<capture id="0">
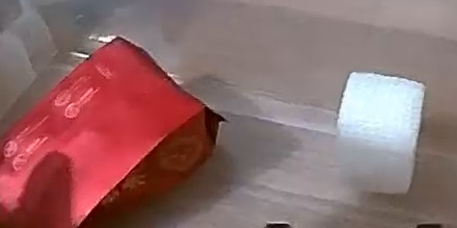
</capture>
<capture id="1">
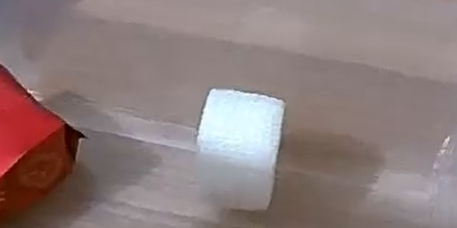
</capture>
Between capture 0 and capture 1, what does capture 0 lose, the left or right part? Right
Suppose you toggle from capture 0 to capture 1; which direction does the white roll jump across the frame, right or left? Left
